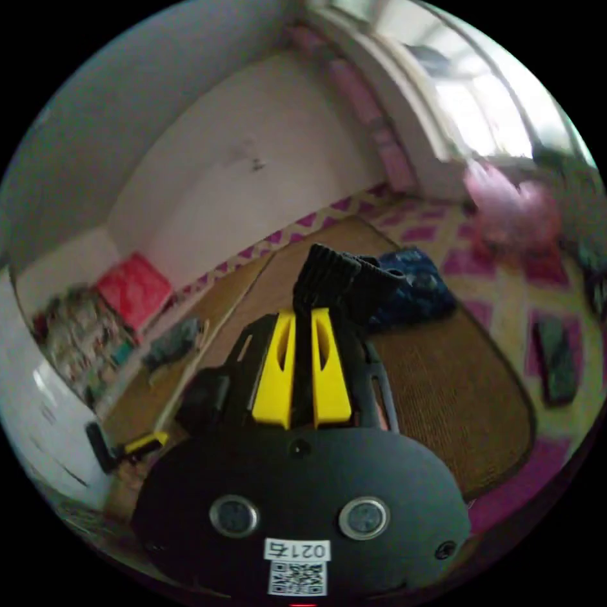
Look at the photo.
1. Calculate the distance from the blue garment at (412, 293) to the surface at (429, 384). Give it in centimetres. A rough figure will do. Spell it out.
Twenty-six centimetres
2. What's the camera-distance offset of the surface at (280, 266) beyond the surface at (429, 345), in centimetres? A rough figure will do. Spell it out.
One hundred thirteen centimetres
3. Depth reading at the blue garment at (412, 293), in centimetres? A rough figure will do. Spell it out.
Forty-seven centimetres
4. Say the depth of the surface at (429, 384). Give it in centimetres. A rough figure will do. Spell it out.
Thirty centimetres
5. Camera distance of the surface at (447, 351), in centimetres? A rough figure will do. Spell it out.
Thirty-three centimetres
6. Which would the camera see as farther away: the surface at (357, 175) or the surface at (413, 218)?
The surface at (357, 175)
7. Tell me the distance between the surface at (357, 175) and the surface at (280, 266). Give it in centimetres. A rough figure will do. Spell it out.
One hundred thirty-four centimetres
8. Where along the depth axis is the surface at (287, 251), counting from the camera, in centimetres? A rough figure will do. Spell it out.
One hundred eighty-two centimetres
